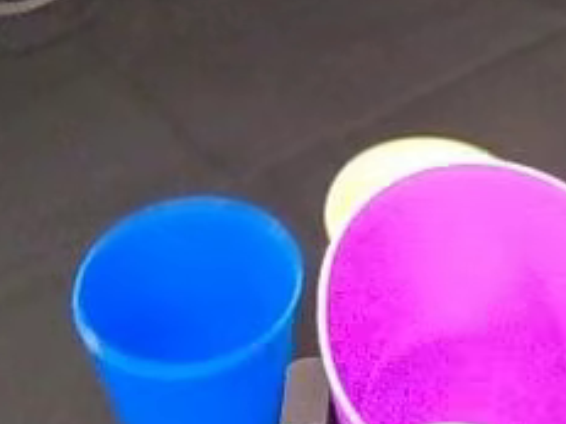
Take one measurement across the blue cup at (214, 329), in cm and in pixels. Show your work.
Real size ≈ 6.0 cm
Endpoints: (102, 380), (299, 292)
Size in pixels = √((299 − 102)² + (380 − 292)²) = 216 px
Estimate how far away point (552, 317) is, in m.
0.185
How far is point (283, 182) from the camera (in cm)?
42.9
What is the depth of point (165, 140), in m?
0.446
